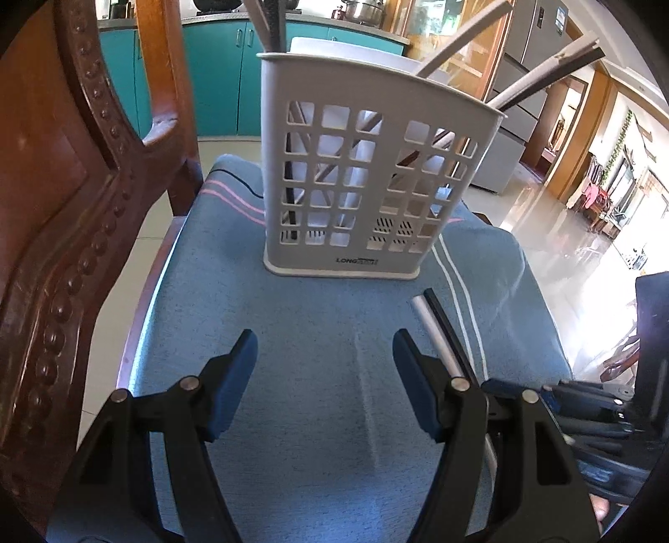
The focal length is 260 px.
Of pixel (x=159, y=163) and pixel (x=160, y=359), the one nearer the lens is pixel (x=160, y=359).
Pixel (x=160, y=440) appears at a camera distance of 9.6 cm.
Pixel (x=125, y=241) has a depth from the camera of 11.1 cm.
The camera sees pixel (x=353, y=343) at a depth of 16.8 cm.
